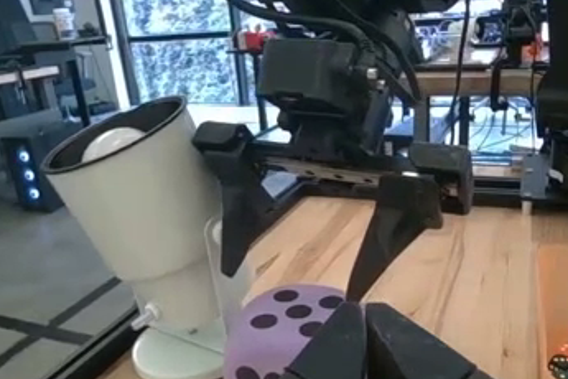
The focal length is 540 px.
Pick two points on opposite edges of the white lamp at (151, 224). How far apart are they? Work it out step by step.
Physical size: about 20.7 cm
Edge pixels: (108, 121), (216, 377)
Apparent size = sqrt((216 - 108)^2 + (377 - 121)^2) = 278 px
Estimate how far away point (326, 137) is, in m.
0.33
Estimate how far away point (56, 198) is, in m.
3.47
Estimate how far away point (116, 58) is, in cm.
510.7
